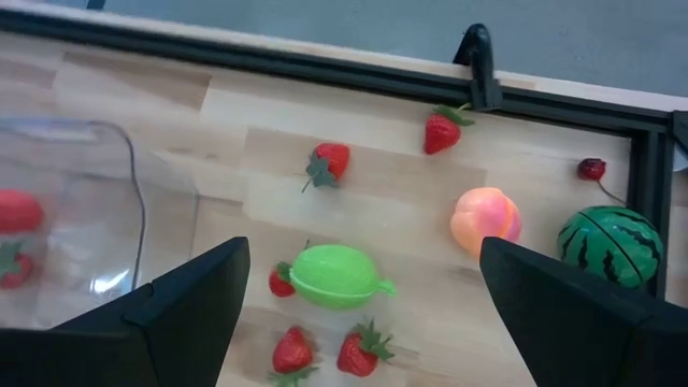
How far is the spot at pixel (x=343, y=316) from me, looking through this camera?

29.8 cm

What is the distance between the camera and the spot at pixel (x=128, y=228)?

33.1 cm

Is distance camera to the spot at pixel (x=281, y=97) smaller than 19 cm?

No

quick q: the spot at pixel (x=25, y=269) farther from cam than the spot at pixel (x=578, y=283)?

Yes

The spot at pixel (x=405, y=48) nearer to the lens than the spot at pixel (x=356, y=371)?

No

